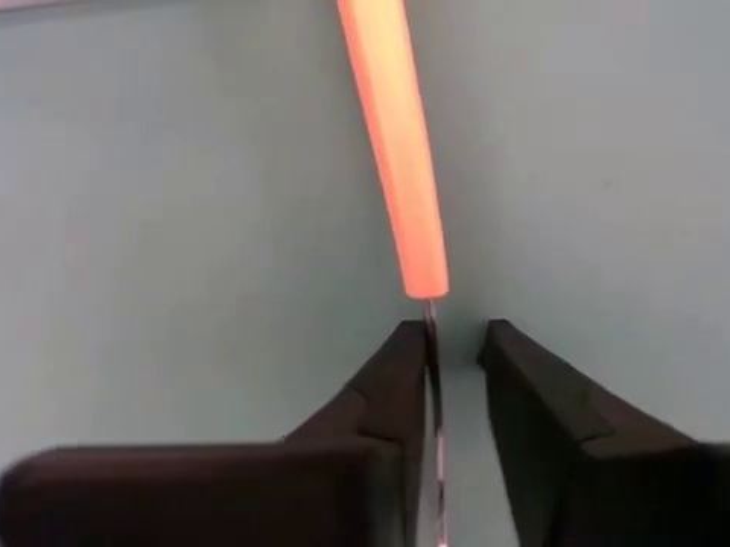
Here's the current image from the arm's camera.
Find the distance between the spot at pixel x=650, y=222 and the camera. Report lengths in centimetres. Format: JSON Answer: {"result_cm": 10.2}
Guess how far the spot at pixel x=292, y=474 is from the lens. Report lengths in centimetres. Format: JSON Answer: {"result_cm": 3.5}
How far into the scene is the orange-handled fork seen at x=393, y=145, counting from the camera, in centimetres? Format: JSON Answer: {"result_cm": 9.1}
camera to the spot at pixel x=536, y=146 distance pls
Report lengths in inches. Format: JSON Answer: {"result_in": 4.0}
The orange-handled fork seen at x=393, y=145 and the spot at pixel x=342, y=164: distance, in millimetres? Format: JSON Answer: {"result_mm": 18}
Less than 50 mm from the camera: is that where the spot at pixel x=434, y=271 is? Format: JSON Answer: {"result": false}
